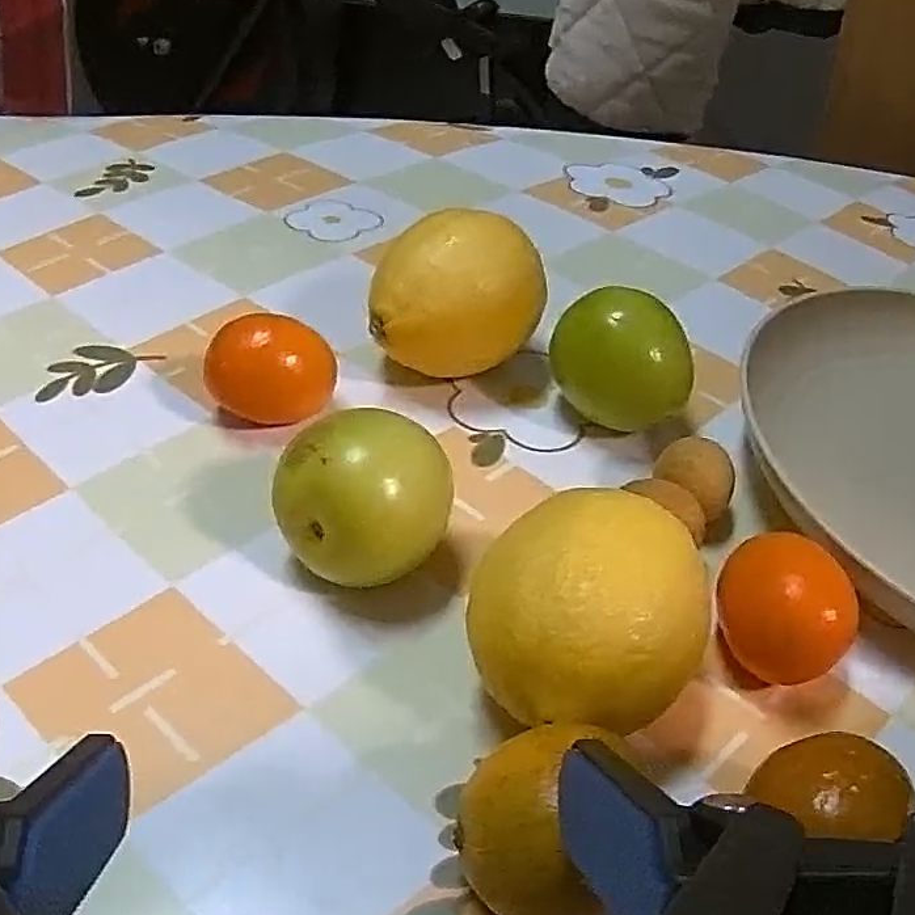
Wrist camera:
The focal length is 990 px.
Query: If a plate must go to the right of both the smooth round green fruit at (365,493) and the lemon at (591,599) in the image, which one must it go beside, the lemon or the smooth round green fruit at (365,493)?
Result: the lemon
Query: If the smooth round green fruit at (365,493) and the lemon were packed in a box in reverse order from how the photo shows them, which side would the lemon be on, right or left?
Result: left
